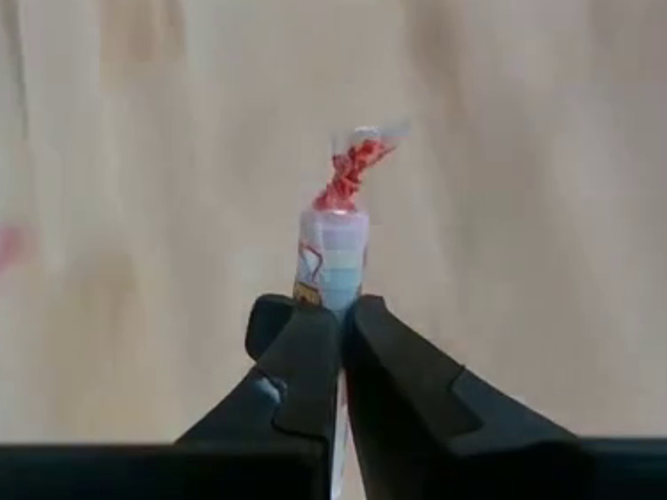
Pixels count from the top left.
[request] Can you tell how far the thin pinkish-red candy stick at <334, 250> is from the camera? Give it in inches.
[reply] roughly 3.9 inches
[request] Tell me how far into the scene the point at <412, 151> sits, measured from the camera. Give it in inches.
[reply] roughly 8.8 inches
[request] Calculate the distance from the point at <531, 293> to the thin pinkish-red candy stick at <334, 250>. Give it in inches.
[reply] roughly 5.1 inches
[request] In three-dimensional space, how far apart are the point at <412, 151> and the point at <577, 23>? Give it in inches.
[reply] roughly 3.0 inches
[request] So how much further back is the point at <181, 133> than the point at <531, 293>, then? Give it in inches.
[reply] roughly 1.3 inches
